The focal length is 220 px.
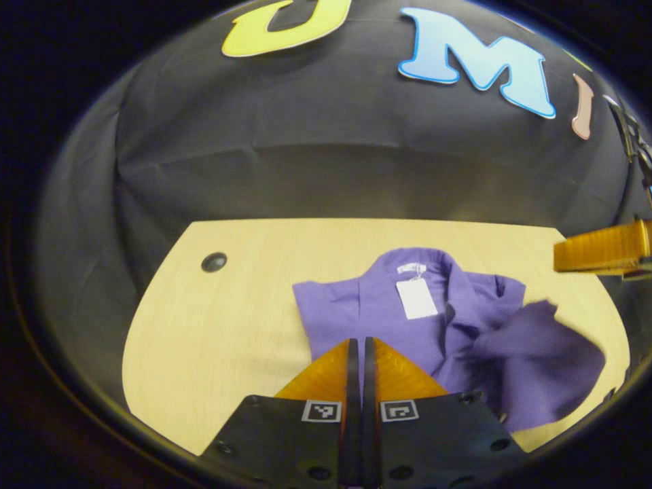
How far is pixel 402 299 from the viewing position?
1.095 feet

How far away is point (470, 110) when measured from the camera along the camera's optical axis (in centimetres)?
30.2

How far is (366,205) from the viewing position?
1.746 feet

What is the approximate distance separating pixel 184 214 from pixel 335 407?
0.764 m

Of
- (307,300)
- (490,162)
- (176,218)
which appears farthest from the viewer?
(176,218)

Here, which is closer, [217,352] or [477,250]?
[217,352]

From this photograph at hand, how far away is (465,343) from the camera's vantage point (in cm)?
22.2

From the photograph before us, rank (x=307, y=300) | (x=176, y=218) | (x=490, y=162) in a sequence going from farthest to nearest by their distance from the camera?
(x=176, y=218), (x=490, y=162), (x=307, y=300)

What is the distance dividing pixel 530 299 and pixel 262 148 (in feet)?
2.380

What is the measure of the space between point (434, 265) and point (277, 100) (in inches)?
20.75

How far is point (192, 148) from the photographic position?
470 millimetres

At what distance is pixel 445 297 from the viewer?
0.329 metres

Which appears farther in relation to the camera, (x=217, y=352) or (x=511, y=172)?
(x=511, y=172)

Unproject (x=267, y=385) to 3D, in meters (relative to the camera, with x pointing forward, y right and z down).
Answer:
(0.230, -0.089, 0.214)

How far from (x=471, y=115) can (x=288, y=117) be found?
0.404 meters

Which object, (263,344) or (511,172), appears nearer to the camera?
(263,344)

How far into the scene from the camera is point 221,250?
1.567ft

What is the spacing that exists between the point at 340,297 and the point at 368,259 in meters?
0.130

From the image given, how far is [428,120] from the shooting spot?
355 millimetres

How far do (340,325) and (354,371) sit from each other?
0.163 metres

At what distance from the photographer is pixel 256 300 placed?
35.9cm

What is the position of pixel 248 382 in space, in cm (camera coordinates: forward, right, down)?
(23.1, -11.9, 21.4)

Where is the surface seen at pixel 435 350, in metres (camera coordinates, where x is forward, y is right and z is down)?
(0.238, 0.144, 0.168)
